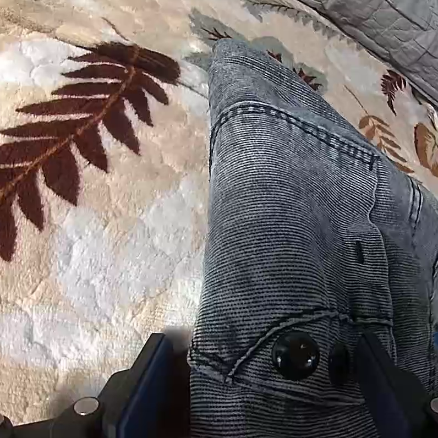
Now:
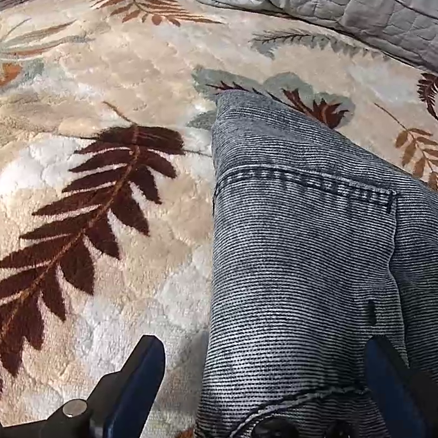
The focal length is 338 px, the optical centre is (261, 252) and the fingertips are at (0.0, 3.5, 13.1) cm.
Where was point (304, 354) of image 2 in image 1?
[316, 272]
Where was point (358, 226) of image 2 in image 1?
[346, 176]
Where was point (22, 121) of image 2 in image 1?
[20, 15]
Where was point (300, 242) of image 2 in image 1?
[304, 176]
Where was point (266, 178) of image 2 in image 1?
[275, 116]
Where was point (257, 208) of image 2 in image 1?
[270, 138]
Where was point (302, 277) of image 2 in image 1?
[308, 205]
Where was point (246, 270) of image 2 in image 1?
[261, 189]
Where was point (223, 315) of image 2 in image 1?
[236, 229]
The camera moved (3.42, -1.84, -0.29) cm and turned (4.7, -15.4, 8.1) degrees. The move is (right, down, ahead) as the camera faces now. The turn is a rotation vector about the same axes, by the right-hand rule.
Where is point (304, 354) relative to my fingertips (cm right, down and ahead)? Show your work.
In image 1: (316, 272)
Lens distortion: small
Corrected for the turn = (316, 272) rotated by (-4.7, 15.4, -8.1) degrees = (421, 287)
Disparity in x = 421 - 304 = 117 px
Pixels from centre = 421 - 261 = 160 px
Depth = (focal length * move right - pixels from centre * move ahead) / disparity = (338 * 3.42 - 160 * (-0.29)) / 117 = (1155.96 - (-46.4)) / 117 = 1202.36 / 117 = 10.3 cm
Right of the camera = (x - centre x) * depth / focal length = (304 - 261) * 10.3 / 338 = 1.3 cm
Down from the camera = (y - centre y) * depth / focal length = (354 - 252) * 10.3 / 338 = 3.1 cm
From the fingertips = (right, down, depth) - fingertips = (1.3, 3.1, 10.3) - (0.0, 3.5, 13.1) = (1.3, -0.4, -2.8) cm
Would closing now pinch that exact spot? maybe
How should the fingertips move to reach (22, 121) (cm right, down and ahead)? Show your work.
In image 1: (20, 15)
Lens distortion: too large to triangulate
Estimated depth ≈ 15.4 cm
Right of the camera ≈ -14.3 cm
Down from the camera ≈ -7.9 cm
From the fingertips = (right, down, depth) - fingertips = (-14.3, -7.9, 15.4) - (0.0, 3.5, 13.1) = (-14.3, -11.4, 2.3) cm
Would closing now pinch that exact spot? no
